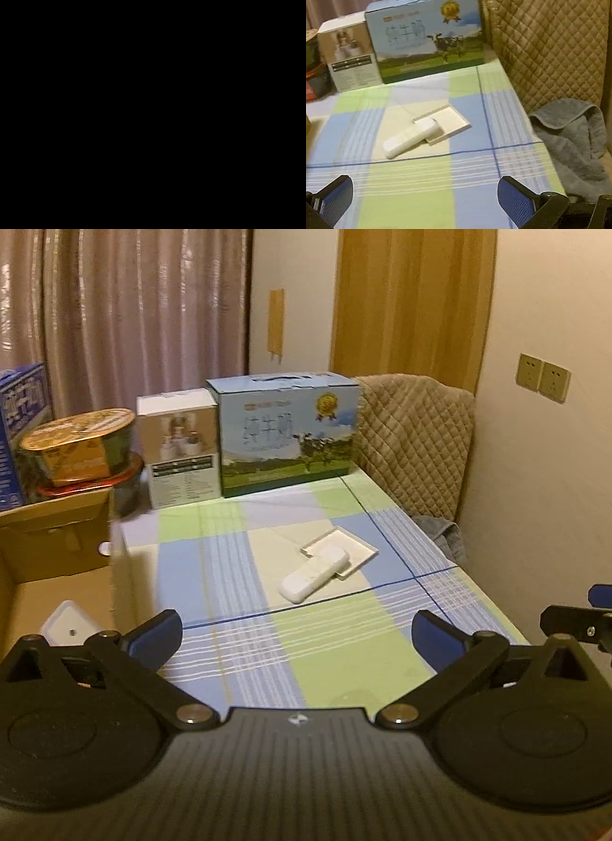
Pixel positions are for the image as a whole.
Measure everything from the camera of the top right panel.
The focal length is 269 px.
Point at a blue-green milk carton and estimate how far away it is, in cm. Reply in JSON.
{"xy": [428, 37], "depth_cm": 64.0}
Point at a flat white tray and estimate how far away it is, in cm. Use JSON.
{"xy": [449, 122], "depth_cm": 53.0}
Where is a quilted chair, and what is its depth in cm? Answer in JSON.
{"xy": [548, 39], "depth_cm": 72.7}
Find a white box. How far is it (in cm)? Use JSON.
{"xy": [351, 53], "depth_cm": 65.4}
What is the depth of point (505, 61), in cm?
76.3
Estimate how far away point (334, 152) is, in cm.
52.0
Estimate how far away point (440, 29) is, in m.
0.63
